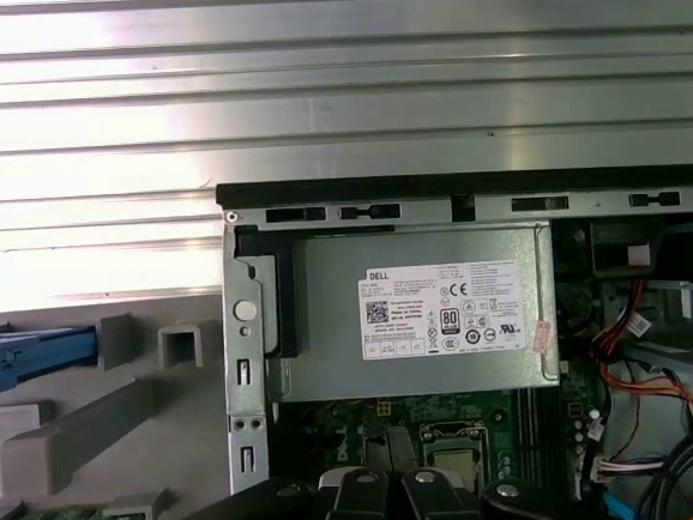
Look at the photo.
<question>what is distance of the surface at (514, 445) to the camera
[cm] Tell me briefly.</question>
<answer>Around 35.6 cm.</answer>
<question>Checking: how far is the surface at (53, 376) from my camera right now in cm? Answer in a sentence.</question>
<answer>I'd estimate 37.1 cm.</answer>
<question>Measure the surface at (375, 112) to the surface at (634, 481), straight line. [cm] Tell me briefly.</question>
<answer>Estimated: 34.0 cm.</answer>
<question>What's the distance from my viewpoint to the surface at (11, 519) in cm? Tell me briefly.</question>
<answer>35.8 cm from the camera.</answer>
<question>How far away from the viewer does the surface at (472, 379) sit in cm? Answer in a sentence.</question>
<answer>It's 22.1 cm away.</answer>
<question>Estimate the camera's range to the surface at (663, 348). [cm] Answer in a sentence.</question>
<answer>The camera is 32.9 cm from the surface at (663, 348).</answer>
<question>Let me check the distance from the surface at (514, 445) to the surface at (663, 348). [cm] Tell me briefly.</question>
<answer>About 12.8 cm apart.</answer>
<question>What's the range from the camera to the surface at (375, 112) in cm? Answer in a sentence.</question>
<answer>The depth is 38.5 cm.</answer>
